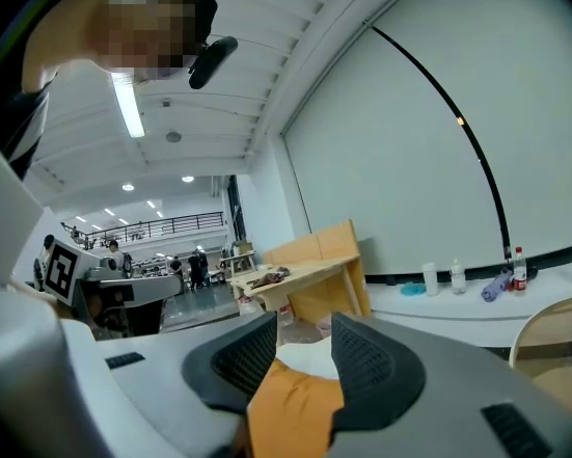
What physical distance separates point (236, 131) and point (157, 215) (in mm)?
5644

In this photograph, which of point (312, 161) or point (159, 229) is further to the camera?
point (159, 229)

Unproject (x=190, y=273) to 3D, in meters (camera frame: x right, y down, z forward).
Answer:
(-4.118, 1.869, 6.087)

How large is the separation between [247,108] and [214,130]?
62.9cm

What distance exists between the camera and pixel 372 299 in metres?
1.00

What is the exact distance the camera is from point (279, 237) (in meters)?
2.24

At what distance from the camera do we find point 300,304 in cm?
182.5

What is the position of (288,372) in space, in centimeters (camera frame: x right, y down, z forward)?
(-0.4, 49.1, 42.1)

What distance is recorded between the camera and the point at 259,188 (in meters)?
2.76

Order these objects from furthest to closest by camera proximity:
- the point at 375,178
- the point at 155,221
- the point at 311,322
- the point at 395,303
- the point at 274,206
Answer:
the point at 155,221 → the point at 274,206 → the point at 311,322 → the point at 375,178 → the point at 395,303

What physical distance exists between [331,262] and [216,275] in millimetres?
6632

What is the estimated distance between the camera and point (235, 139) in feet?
8.14

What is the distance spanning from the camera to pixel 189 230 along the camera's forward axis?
6.10 meters

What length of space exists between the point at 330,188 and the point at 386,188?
2.008 feet

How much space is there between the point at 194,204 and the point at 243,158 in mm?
4372

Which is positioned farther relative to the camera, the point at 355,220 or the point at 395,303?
the point at 355,220

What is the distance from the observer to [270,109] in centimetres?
180.9

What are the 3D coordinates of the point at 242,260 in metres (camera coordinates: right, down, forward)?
(-0.857, 0.604, 2.991)

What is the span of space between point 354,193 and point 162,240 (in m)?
7.45

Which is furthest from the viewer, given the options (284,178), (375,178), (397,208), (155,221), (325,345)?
(155,221)

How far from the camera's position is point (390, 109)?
0.82 metres

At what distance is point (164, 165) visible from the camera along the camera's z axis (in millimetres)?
2386

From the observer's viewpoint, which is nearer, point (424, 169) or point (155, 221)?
point (424, 169)
